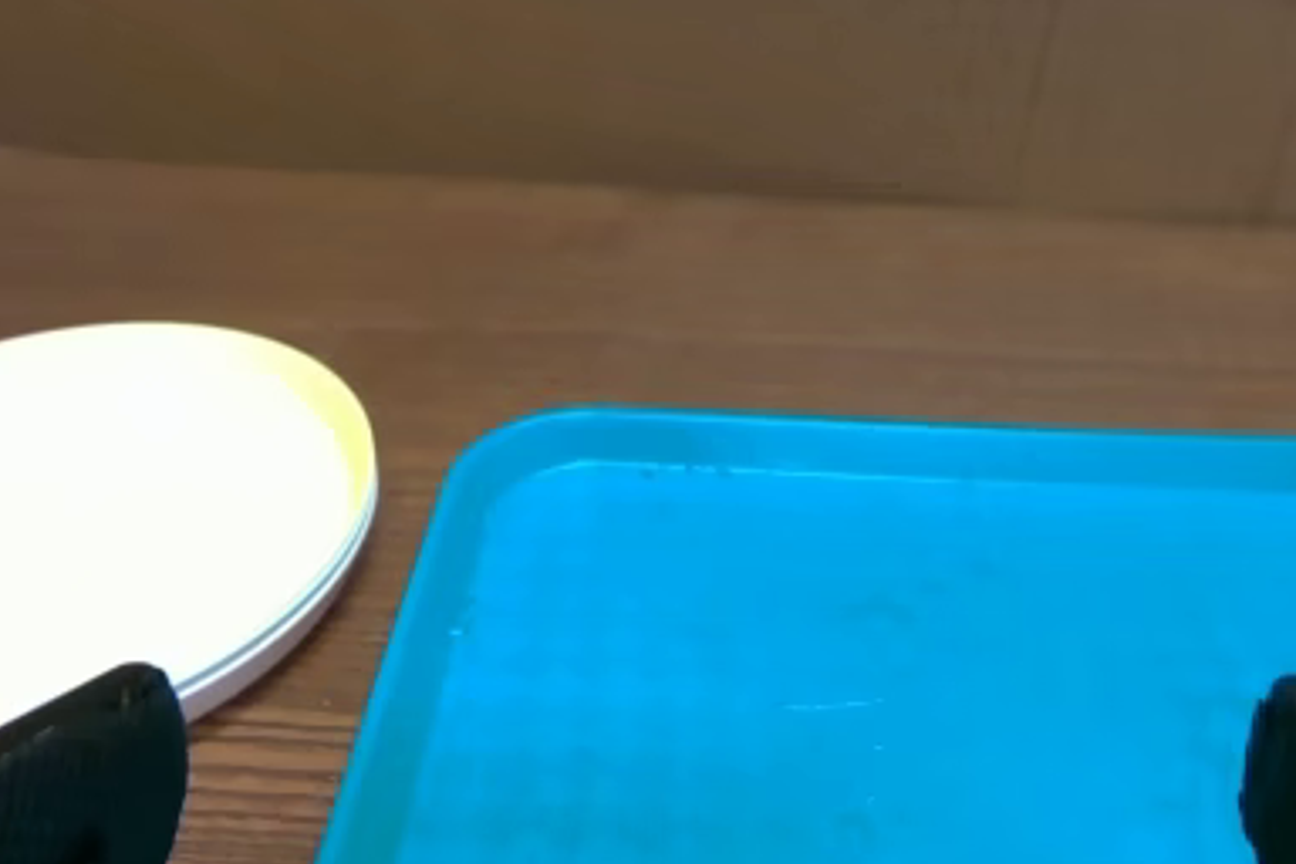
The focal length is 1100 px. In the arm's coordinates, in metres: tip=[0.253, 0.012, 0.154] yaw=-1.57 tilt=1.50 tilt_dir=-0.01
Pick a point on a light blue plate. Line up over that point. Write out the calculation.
Light blue plate: at (828, 673)
Spot straight below the gripper: below the picture
Gap right in the picture ≈ 0.043 m
Gap up in the picture ≈ 0.157 m
Picture right, in the arm's axes = (cos(yaw), sin(yaw)) = (cos(-1.57), sin(-1.57)) = (0.001, -1.000)
Picture up, in the arm's axes = (-sin(yaw), cos(yaw)) = (1.000, 0.001)
Move = gap right · picture right + gap up · picture up = 0.043 · (0.001, -1.000) + 0.157 · (1.000, 0.001) = (0.157, -0.043) m
Goal = tip + move = (0.253, 0.012) + (0.157, -0.043) = (0.410, -0.031) m
Distance to move = √(0.157² + (-0.043)²) = 0.163 m
Lined up to begin with (within 0.02 m)? 0.163 ≥ 0.02, so no
